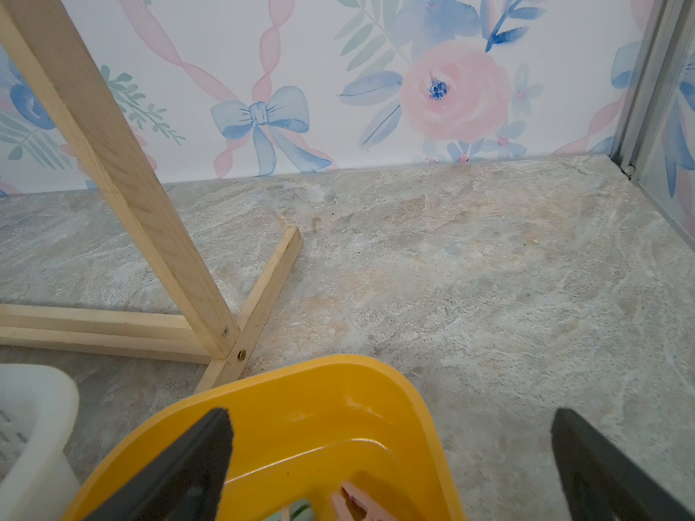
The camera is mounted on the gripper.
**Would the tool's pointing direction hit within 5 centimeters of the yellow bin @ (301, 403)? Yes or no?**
No

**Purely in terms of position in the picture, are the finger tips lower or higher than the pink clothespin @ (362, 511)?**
In the picture, the finger tips appear higher than the pink clothespin @ (362, 511).

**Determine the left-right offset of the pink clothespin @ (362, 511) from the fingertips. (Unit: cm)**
I'd say 1.8 centimeters left.

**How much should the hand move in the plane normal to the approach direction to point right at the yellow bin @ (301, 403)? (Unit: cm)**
Go 5.6 centimeters left and 7.8 centimeters down.

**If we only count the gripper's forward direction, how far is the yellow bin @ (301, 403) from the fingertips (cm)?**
Looks like 6.9 centimeters.

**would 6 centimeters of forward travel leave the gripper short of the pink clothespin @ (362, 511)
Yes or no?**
No

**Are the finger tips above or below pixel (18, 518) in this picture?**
In the picture, the finger tips are above pixel (18, 518).

